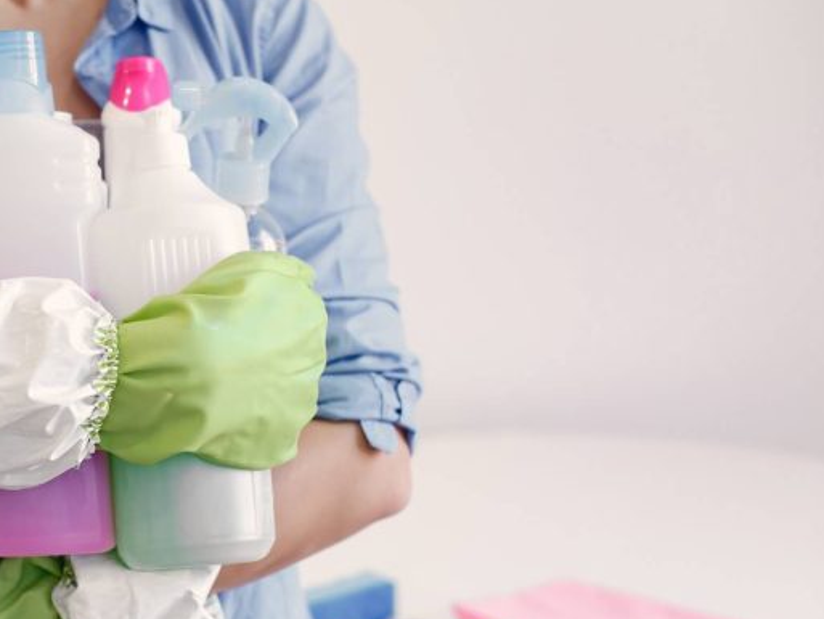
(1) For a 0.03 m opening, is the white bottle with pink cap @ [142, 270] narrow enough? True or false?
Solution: False.
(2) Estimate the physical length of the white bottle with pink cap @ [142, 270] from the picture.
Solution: Roughly 0.260 m.
